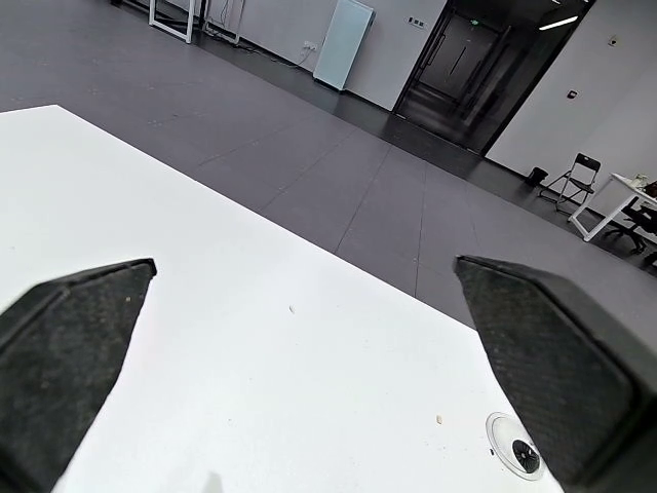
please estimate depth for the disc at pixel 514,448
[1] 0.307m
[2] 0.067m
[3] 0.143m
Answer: 1
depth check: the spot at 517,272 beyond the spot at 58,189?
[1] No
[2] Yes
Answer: 1
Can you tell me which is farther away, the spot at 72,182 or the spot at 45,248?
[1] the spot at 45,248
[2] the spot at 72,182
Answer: 2
